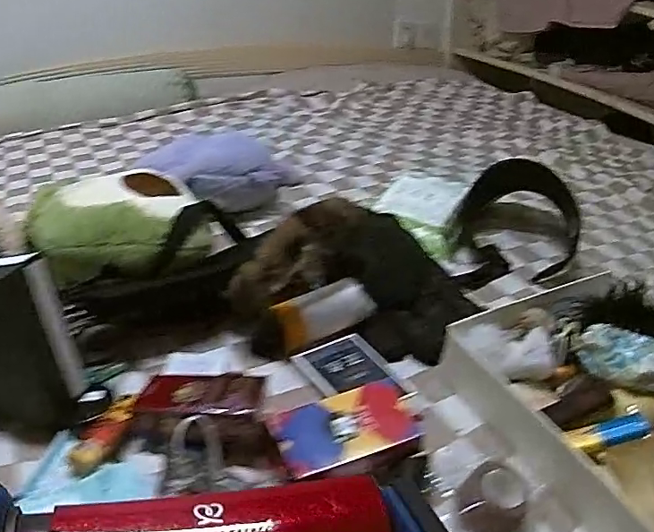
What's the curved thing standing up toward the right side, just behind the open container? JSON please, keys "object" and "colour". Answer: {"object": "a curved strap or belt-like band", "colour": "black"}
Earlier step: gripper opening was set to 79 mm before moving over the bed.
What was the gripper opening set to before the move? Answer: 79 mm
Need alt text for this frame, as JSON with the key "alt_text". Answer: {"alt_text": "Plush items, a dark furry bundle, colourful boxes and assorted clutter spread over a checkered bedspread, with an open box of odds and ends on the right"}
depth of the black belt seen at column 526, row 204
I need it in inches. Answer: 32.4 in.
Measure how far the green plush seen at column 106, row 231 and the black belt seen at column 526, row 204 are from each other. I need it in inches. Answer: 24.6 in.
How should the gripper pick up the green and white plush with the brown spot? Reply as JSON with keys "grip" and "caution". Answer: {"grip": "close gently around the soft body", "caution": "keep clear of the black strap next to it so it doesn't snag"}
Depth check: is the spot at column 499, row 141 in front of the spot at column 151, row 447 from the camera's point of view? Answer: No.
